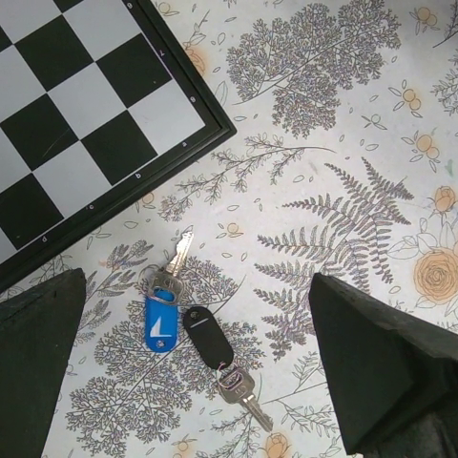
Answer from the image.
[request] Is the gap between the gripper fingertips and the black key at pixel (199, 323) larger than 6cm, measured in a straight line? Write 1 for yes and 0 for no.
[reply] 1
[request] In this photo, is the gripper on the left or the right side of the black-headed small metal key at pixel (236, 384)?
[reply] Left
